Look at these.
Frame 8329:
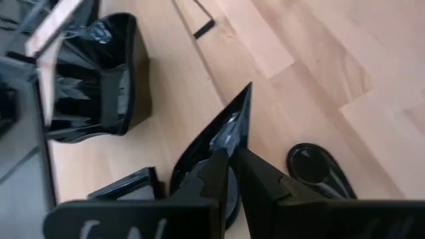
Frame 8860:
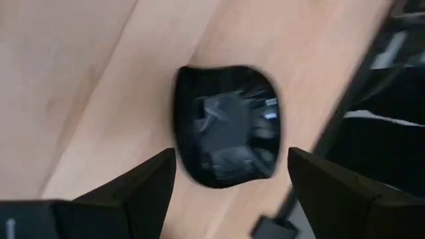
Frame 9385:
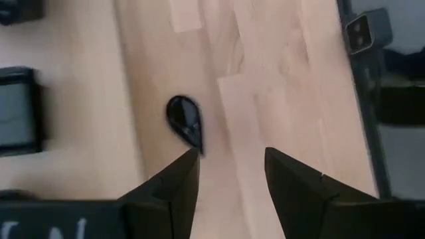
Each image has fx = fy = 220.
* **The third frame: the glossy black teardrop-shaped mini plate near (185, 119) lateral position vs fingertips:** left: 5.3 cm
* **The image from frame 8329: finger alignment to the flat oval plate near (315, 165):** right: 10.2 cm, down: 7.1 cm
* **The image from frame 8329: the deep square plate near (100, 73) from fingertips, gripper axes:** left: 11.4 cm, up: 3.0 cm, forward: 9.9 cm
